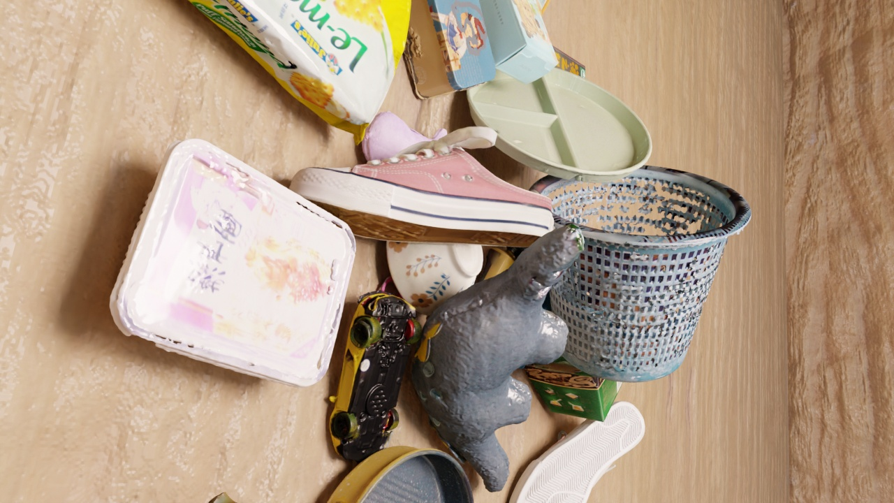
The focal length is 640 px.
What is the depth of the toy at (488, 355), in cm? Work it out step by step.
Opposite edges: (572, 224), (467, 463)
Actual span ~ 25.3 cm
Span in the image = sqrt((572 - 467)**2 + (463 - 224)**2) = 261 px
Distance = focal length * actual span / span in the image = 640 * 25.3 / 261 = 62.0 cm
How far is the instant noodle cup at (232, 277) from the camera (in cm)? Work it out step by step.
Opposite edges: (133, 232), (343, 311)
Actual span ~ 16.3 cm
Span in the image = sqrt((343 - 133)**2 + (311 - 232)**2) = 224 px
Distance = focal length * actual span / span in the image = 640 * 16.3 / 224 = 46.6 cm
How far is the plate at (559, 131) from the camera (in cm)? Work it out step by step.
Opposite edges: (469, 89), (647, 160)
Actual span ~ 22.8 cm
Span in the image = sqrt((647 - 469)**2 + (160 - 89)**2) = 192 px
Distance = focal length * actual span / span in the image = 640 * 22.8 / 192 = 76.0 cm
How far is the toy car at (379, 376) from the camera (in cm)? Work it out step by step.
Opposite edges: (391, 294), (351, 461)
Actual span ~ 15.5 cm
Span in the image = sqrt((391 - 351)**2 + (461 - 294)**2) = 172 px
Distance = focal length * actual span / span in the image = 640 * 15.5 / 172 = 57.7 cm
